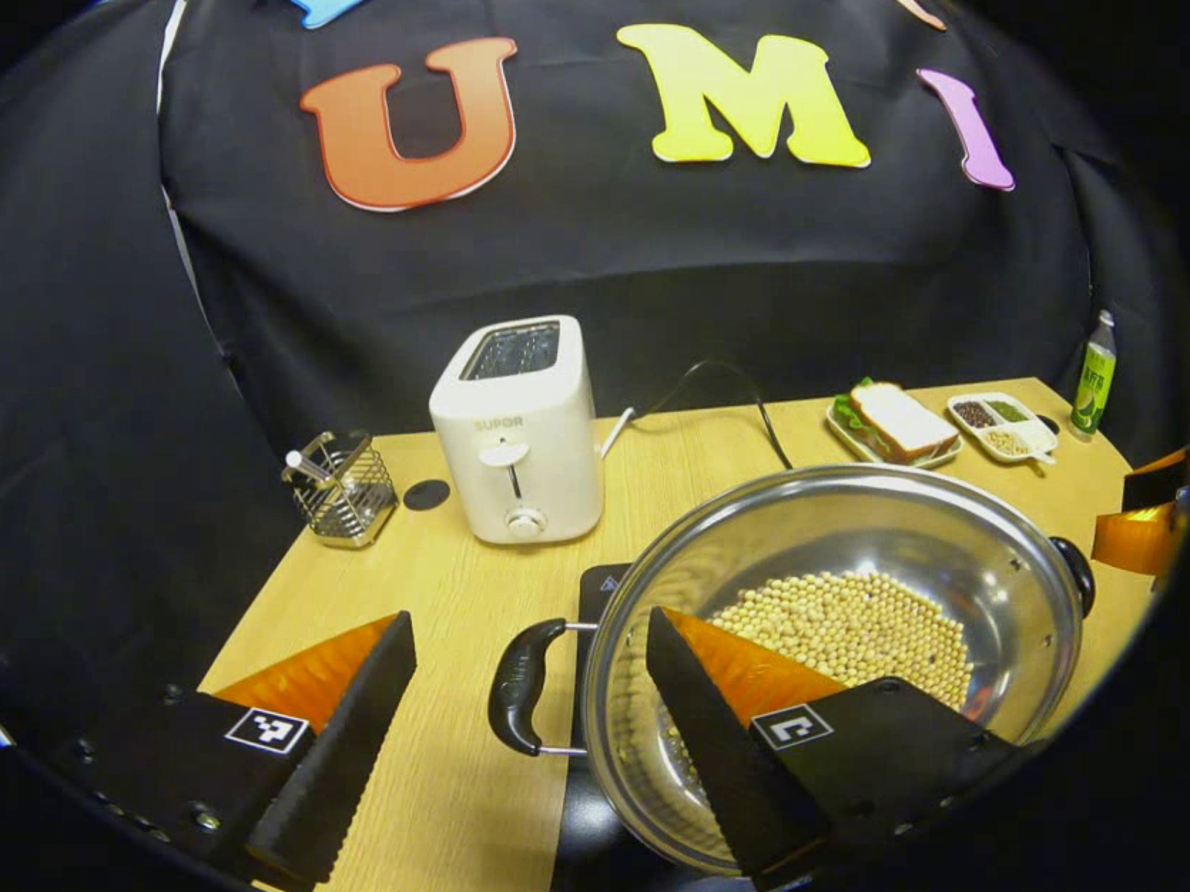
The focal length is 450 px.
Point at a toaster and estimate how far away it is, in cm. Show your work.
Pixel: (513, 391)
Opposite edges: (443, 445), (593, 421)
Size in pixels = sqrt((593 - 443)^2 + (445 - 421)^2) = 152 px
Actual size: about 11.2 cm
Distance from the camera = focal length * actual size / size in pixels = 450 * 11.2 / 152 = 33.2 cm
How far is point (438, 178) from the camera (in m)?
0.490
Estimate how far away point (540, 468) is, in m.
0.330
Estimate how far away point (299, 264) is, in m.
0.543
